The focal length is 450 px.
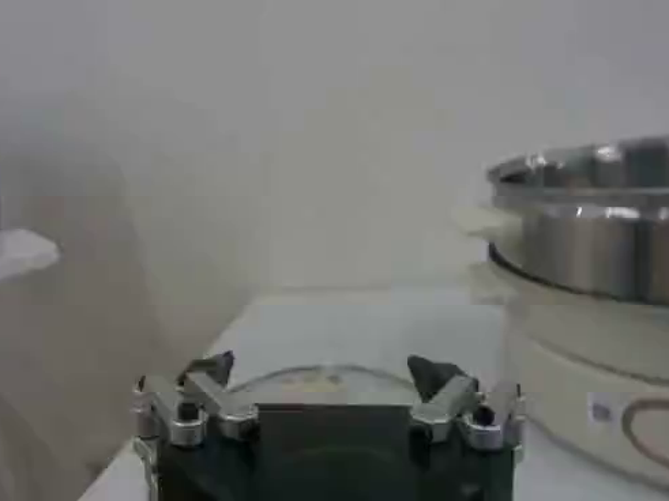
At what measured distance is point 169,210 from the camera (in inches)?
33.98

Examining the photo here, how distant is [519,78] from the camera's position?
2.210 feet

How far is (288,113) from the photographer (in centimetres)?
76.3

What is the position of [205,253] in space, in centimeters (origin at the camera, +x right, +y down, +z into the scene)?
(-25.8, 0.7, 87.6)

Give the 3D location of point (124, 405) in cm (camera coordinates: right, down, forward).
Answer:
(-51.0, 37.6, 105.3)

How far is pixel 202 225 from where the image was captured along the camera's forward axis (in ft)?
2.82

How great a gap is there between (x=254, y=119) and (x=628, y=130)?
1.866ft

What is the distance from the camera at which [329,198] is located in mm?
791

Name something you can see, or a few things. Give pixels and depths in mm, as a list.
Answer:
- lid (304,379): 535 mm

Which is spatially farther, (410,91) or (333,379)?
(410,91)

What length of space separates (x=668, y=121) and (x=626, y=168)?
0.23 meters

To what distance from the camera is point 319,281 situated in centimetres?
83.9

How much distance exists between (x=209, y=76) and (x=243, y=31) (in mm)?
96

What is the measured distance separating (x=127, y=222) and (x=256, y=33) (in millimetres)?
451

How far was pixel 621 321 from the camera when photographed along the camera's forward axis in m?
0.31

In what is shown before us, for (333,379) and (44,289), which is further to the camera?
(44,289)

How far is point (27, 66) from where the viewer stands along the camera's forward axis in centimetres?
83.7

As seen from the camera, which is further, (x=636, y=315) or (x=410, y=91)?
(x=410, y=91)
